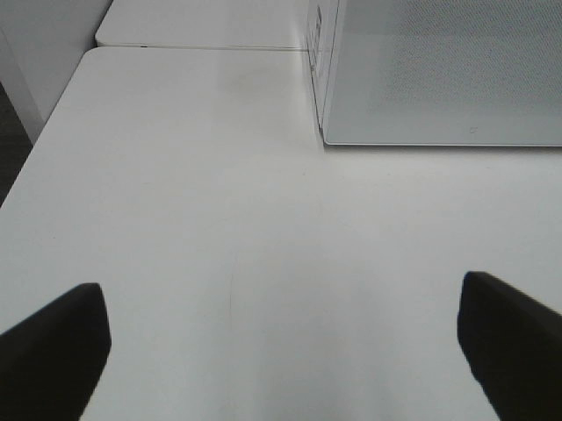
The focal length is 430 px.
Input: Going by depth from the camera, is pixel x=360, y=181 the nearer one relative to pixel x=97, y=398? Write 1 for yes and 0 for no.
Output: 0
Input: Which is farther away in this picture, pixel x=219, y=336 or pixel x=494, y=103?
Output: pixel x=494, y=103
Input: Pixel x=187, y=246 — depth, in inches? No need to be exact. Number only.
Output: 17
